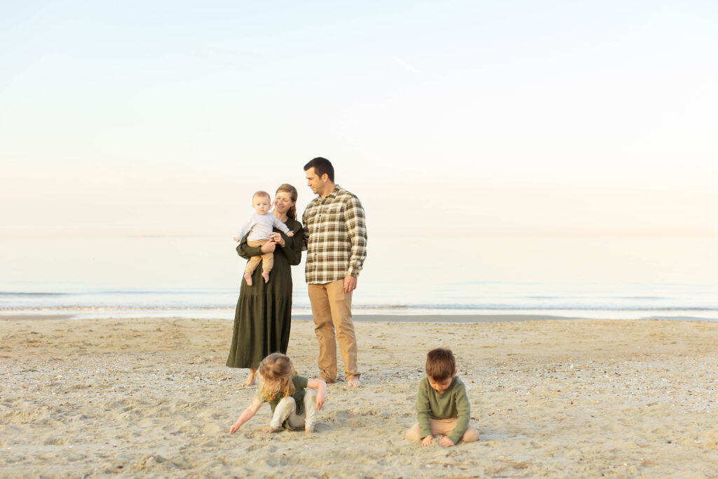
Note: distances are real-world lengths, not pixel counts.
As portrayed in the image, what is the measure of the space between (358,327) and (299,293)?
11.2m

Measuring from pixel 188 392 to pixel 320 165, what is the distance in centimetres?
245

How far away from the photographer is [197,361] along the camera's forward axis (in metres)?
7.83

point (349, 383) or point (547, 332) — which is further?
point (547, 332)

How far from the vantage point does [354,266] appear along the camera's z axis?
19.4 feet

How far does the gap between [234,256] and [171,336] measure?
35659 mm

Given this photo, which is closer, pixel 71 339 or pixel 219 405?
pixel 219 405

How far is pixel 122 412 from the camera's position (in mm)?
4938

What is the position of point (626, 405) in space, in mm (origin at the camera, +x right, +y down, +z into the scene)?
(2235, 1389, 5230)

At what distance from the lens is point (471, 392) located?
583 cm

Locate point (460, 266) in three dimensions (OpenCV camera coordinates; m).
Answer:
(5.76, 1.55, 35.59)

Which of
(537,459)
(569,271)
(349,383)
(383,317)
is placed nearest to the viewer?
(537,459)

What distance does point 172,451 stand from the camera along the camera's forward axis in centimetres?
388

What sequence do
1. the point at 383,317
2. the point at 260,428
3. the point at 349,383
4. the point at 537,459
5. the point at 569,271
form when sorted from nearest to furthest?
the point at 537,459 < the point at 260,428 < the point at 349,383 < the point at 383,317 < the point at 569,271

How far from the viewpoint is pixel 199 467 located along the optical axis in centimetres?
357

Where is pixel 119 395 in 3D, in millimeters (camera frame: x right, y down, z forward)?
(-2126, 1388, 5559)

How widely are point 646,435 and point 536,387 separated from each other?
177 centimetres

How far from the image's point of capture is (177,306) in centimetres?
1786

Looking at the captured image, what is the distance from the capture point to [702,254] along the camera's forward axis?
47.6 meters

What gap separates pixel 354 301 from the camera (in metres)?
20.1

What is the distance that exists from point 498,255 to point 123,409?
4338cm

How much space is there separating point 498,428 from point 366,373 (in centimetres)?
261
